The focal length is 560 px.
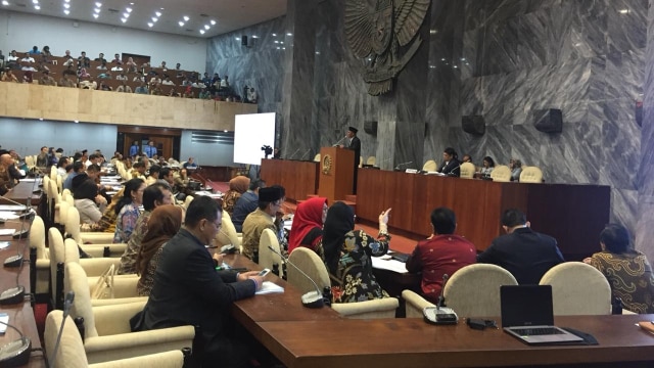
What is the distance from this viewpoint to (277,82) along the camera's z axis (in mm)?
19062

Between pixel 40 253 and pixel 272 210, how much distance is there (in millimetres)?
1744

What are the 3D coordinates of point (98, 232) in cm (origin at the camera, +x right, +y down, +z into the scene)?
(-227, 48, 552)

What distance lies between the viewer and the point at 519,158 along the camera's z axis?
1005cm

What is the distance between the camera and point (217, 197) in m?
8.41

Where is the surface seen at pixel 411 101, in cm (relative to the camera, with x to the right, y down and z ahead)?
(172, -167, 1130)

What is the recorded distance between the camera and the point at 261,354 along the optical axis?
3.04 meters

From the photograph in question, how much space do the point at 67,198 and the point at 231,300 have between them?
3.58 metres

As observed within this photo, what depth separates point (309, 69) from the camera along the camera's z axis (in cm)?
1571

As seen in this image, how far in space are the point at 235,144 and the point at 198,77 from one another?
15.0ft

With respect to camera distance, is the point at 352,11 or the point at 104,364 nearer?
the point at 104,364

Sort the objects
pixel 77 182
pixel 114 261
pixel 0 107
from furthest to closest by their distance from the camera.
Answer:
1. pixel 0 107
2. pixel 77 182
3. pixel 114 261

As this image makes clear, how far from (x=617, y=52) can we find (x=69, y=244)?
26.2 ft

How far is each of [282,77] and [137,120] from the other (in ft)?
17.3

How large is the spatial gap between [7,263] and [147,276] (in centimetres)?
80

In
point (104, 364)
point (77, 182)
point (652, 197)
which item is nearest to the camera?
point (104, 364)

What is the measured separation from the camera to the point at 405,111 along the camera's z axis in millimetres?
11438

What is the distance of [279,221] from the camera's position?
5000 mm

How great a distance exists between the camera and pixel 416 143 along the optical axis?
37.6 ft

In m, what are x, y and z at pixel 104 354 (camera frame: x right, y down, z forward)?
(-0.99, 0.76, 2.47)

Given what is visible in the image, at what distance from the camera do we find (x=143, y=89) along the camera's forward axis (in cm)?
1941

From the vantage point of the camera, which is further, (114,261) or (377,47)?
(377,47)

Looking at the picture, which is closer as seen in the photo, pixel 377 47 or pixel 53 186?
pixel 53 186
